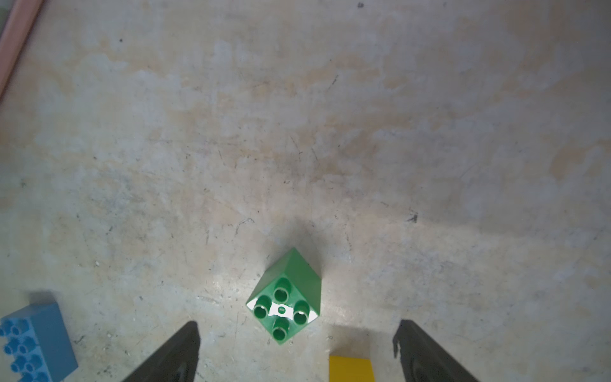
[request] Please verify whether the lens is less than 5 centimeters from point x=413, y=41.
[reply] No.
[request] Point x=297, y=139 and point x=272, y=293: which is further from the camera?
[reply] Point x=297, y=139.
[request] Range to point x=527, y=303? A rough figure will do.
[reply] About 14 centimeters.
